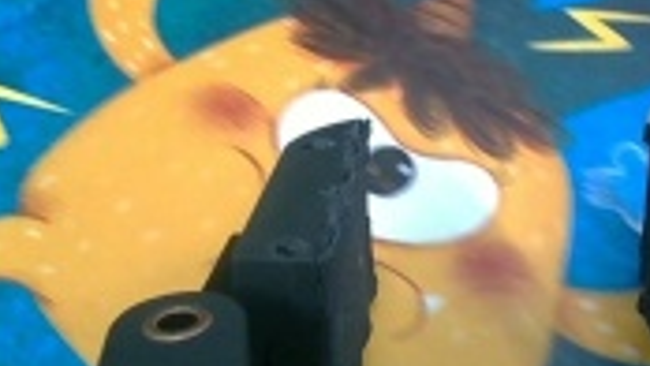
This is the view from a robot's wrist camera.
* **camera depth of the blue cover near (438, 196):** 11.6 cm
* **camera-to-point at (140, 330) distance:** 6.9 cm
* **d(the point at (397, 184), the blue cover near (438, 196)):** 0.6 cm
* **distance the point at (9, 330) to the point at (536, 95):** 8.1 cm
